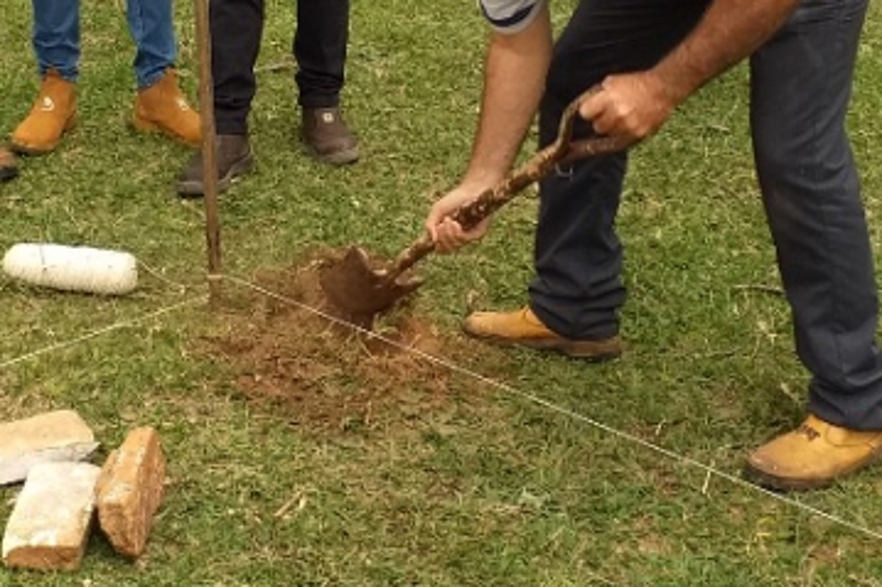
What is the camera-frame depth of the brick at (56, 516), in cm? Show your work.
Edges: (51, 461), (50, 571)
Physical span parallel to the image plane ≈ 21.5 cm
Apparent span = √((51 − 50)² + (571 − 461)²) = 110 px
Focal length ≈ 1580 px
Distance from the camera = focal length × physical span / apparent span = 1580 × 21.5 / 110 = 308.8 cm
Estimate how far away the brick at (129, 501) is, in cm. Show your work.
Edges: (149, 426), (117, 554)
Physical span parallel to the image plane ≈ 26.0 cm
Apparent span = √((149 − 117)² + (554 − 426)²) = 132 px
Distance from the camera = focal length × physical span / apparent span = 1580 × 26.0 / 132 = 311.2 cm
